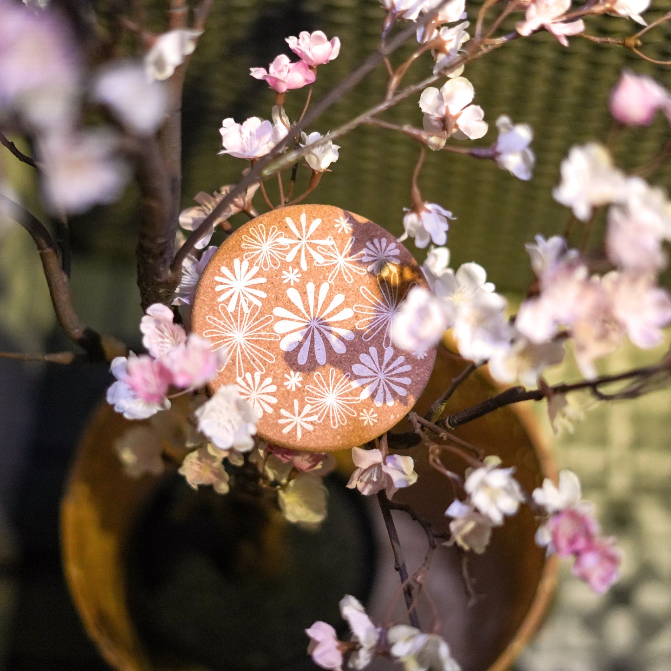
How far would I have to move to get from the pink flower cluster seen at <576, 532> to the round cork coaster seen at <314, 325> in a straight line?

About 14.9 cm.

Which sits further from the lens, the round cork coaster seen at <314, 325> or the pink flower cluster seen at <576, 532>?

The round cork coaster, I'd say.

depth from camera for the spot at <556, 280>

The depth is 32.5 cm.

Tell me the distance from the viewpoint to the spot at <439, 126>.

Somewhere near 41.3 cm.

Please verify whether the lens is less than 20 cm from the spot at <145, 54>.

nope

camera to the small white flower seen at <589, 180> distance pls

Close to 32.8 cm.

